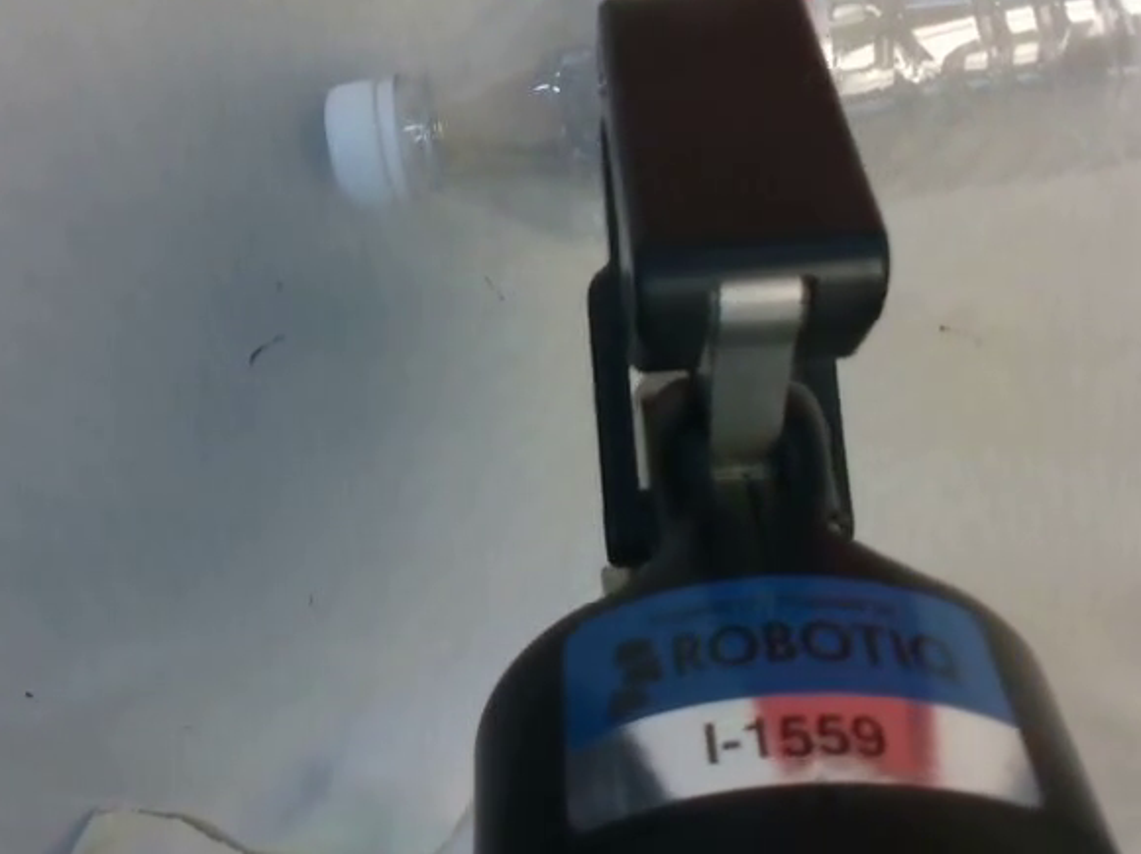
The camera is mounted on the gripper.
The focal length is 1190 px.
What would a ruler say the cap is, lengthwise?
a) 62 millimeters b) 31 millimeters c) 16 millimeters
b)
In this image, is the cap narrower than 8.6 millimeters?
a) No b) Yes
a)
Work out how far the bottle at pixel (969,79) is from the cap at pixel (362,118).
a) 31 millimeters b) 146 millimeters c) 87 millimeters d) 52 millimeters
b)
